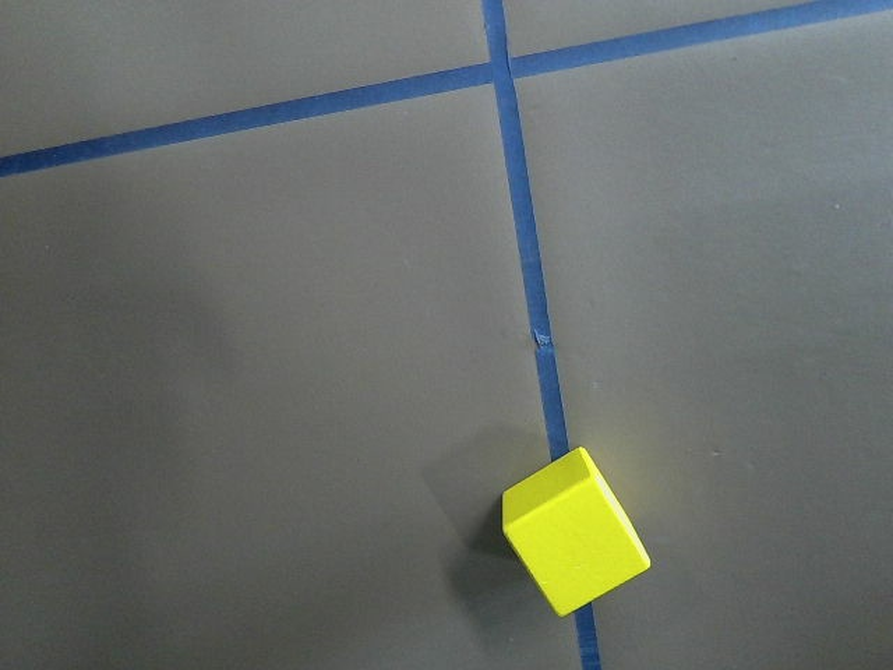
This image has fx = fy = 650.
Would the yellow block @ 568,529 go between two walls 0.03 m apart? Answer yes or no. no
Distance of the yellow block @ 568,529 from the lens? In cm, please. Somewhere near 28.5 cm.
